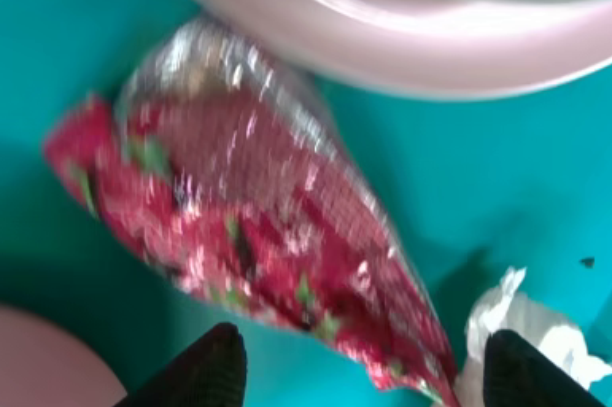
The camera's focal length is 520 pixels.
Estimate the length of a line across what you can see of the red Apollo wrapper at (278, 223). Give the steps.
Actual size ≈ 11.9 cm
Edge pixels: (129, 83), (452, 387)
Size in pixels = sqrt((452 - 129)^2 + (387 - 83)^2) = 444 px
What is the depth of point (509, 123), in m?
0.157
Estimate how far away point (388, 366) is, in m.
0.142
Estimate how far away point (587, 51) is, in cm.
13.3
